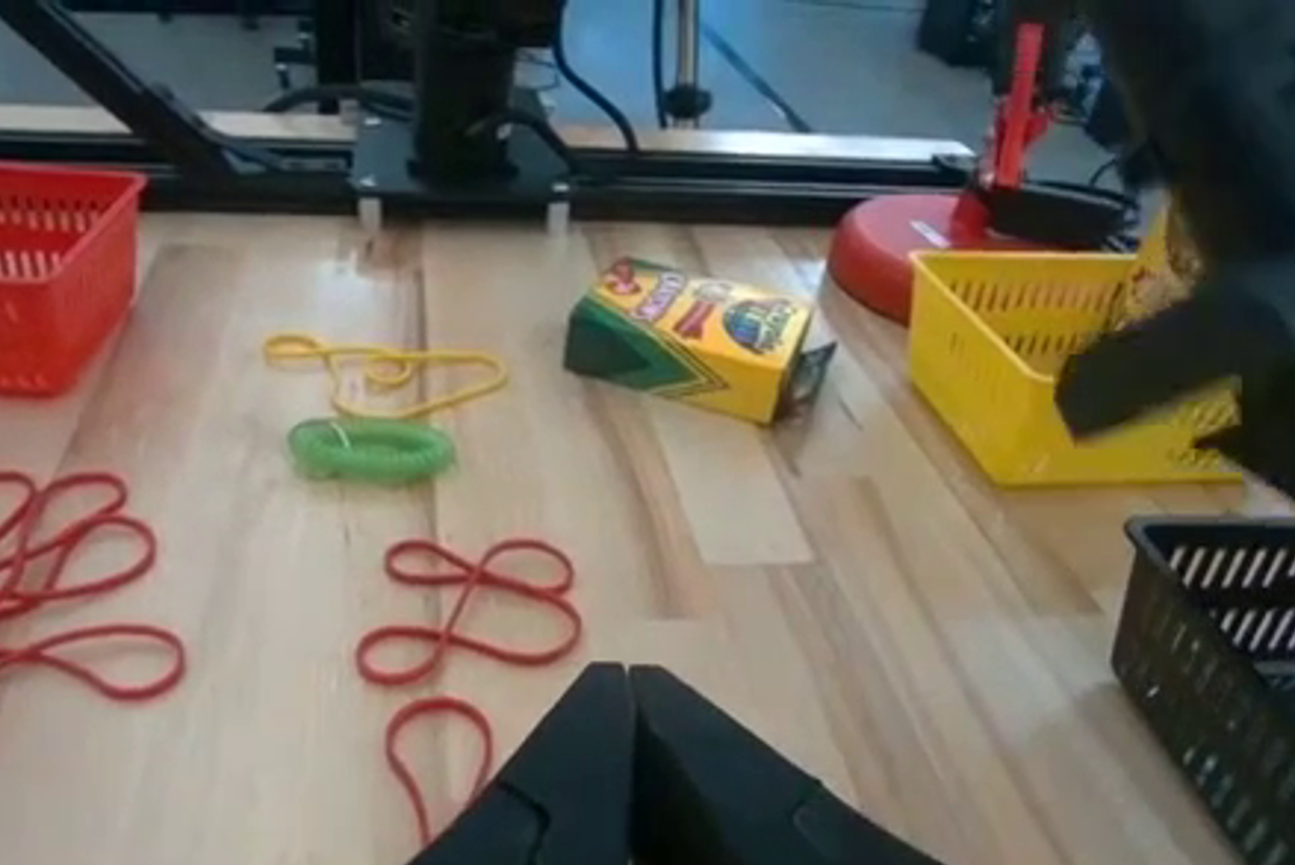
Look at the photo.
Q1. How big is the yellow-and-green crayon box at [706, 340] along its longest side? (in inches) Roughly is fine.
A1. Roughly 4 in.

